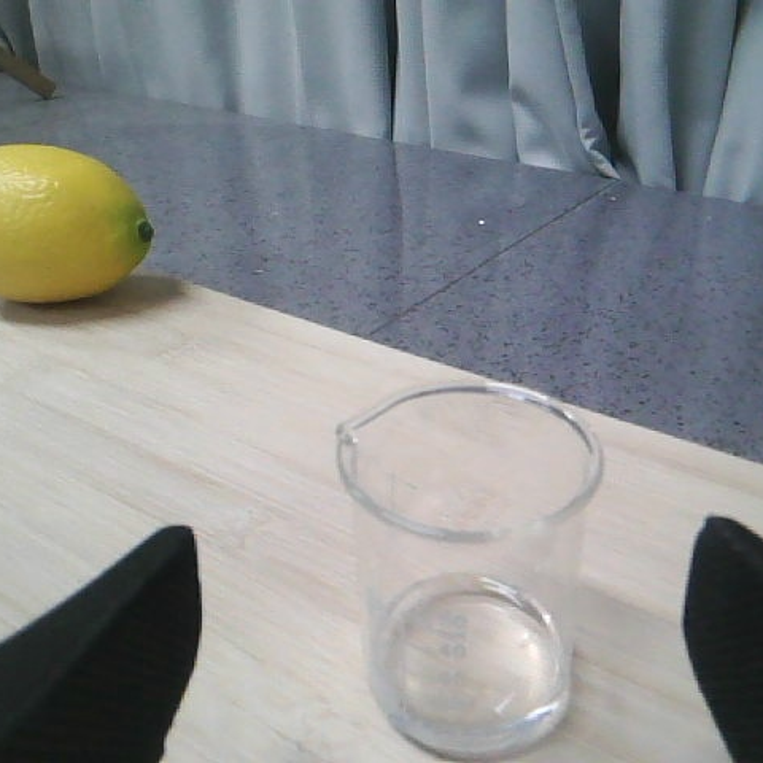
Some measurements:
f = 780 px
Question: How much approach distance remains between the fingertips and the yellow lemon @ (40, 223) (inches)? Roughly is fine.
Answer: Around 8 inches forward.

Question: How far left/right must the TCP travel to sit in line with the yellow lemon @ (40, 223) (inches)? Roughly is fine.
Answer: Something like 6 inches left.

